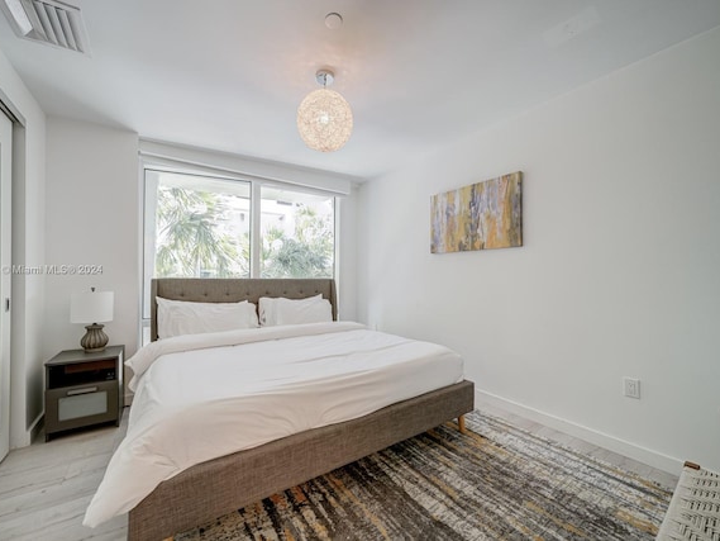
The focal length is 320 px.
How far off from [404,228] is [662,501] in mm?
2932

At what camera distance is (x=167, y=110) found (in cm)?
251

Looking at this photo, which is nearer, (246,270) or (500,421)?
(500,421)

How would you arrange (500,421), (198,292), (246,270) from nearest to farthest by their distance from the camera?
(500,421) → (198,292) → (246,270)

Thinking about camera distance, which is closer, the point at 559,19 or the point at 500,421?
the point at 559,19

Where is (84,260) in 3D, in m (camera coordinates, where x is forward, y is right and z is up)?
(2.61, -2.34, 0.09)

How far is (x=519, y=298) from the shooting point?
2.75 metres

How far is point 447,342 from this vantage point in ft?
11.0

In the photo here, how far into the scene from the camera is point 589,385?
92.7 inches

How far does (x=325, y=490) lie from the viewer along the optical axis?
1730 mm

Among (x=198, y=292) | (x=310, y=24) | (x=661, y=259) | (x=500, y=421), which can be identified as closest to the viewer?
(x=310, y=24)

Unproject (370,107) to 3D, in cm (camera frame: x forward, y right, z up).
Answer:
(251, 7, 127)

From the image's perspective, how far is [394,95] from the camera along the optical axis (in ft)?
7.75

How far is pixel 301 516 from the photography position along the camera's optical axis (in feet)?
5.06

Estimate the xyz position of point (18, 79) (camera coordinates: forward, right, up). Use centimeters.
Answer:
(201, -225, 126)

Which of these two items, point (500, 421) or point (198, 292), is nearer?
point (500, 421)

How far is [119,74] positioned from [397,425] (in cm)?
286

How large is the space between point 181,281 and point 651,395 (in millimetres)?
3742

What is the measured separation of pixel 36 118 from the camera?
89.9 inches

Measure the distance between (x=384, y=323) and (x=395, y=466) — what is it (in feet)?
7.42

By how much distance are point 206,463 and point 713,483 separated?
198cm

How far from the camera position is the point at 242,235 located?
3.70m

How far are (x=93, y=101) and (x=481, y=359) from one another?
385cm
